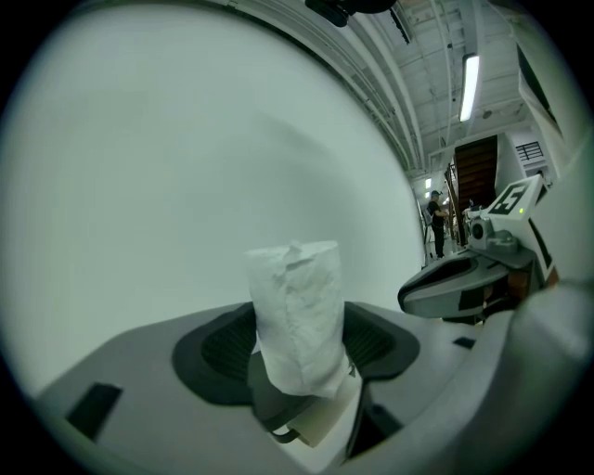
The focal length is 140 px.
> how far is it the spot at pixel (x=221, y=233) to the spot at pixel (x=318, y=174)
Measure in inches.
They're about 9.4 in apart.
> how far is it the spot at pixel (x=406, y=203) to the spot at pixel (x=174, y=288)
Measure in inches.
They're about 75.7 in apart.
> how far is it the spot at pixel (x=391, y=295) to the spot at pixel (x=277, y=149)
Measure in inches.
They're about 26.5 in apart.
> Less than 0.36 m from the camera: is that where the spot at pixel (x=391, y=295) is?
No.
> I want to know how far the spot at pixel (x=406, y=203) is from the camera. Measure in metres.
Around 1.374 m.
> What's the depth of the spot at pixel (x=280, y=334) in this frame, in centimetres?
7.0 cm.
